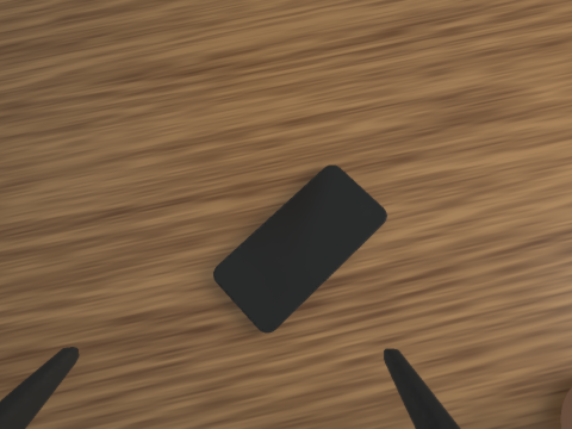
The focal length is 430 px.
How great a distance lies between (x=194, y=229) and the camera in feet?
1.308

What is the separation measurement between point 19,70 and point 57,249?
8.19 inches

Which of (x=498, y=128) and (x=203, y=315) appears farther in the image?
(x=498, y=128)

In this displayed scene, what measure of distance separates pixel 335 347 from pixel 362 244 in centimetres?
9.5

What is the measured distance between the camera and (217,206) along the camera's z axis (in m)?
0.405

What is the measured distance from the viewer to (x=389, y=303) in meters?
0.381

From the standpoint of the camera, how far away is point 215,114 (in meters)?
0.433

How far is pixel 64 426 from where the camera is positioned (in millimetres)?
349

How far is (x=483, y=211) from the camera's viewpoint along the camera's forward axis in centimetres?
40.6

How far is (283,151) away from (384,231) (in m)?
0.124

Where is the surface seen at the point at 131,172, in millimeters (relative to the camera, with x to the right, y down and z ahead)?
(-152, -42, 414)

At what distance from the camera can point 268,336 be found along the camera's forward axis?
0.372m

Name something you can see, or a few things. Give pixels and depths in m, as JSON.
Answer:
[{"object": "phone", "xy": [299, 248], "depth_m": 0.386}]

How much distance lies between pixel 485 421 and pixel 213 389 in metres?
0.225

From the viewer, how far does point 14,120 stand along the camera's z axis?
429mm

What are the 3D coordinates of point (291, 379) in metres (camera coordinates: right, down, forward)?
(0.005, 0.140, 0.362)
